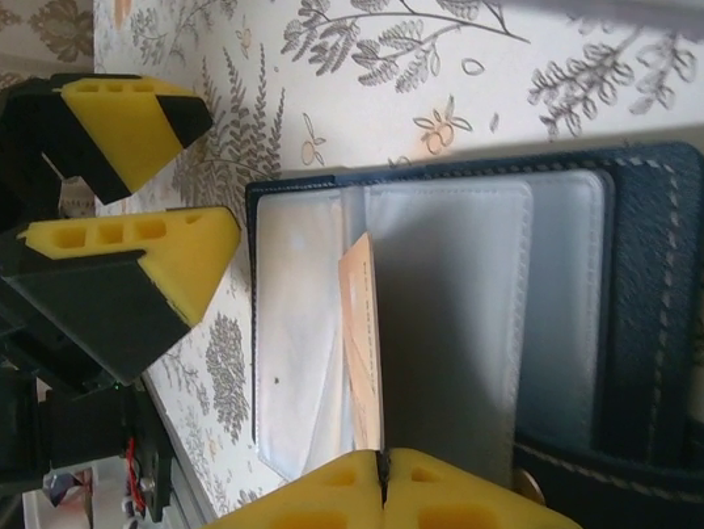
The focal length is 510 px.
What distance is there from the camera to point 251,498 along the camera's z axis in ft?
0.77

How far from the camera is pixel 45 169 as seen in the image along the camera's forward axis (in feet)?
0.78

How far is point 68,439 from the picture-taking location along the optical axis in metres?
0.39

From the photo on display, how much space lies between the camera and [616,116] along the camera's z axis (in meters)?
0.08

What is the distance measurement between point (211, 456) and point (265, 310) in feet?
0.44

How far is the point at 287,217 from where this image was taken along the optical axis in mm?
175

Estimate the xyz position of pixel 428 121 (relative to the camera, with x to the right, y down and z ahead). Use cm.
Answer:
(1.8, -3.4, 12.4)

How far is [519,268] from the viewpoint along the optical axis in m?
0.10

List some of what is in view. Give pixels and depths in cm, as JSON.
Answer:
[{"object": "orange-tan credit card", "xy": [361, 340], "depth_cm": 10.5}]

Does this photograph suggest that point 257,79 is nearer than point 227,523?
No

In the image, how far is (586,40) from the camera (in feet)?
0.29

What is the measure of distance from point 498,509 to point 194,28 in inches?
10.84

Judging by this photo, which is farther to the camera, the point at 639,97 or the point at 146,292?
the point at 146,292

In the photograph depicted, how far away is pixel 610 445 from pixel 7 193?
0.22 m

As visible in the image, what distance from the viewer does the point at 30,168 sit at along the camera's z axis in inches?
8.85

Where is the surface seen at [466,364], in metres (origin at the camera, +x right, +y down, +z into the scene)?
(0.024, 0.021, 0.108)

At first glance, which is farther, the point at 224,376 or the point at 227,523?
the point at 224,376

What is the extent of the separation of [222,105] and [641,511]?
22.7 cm
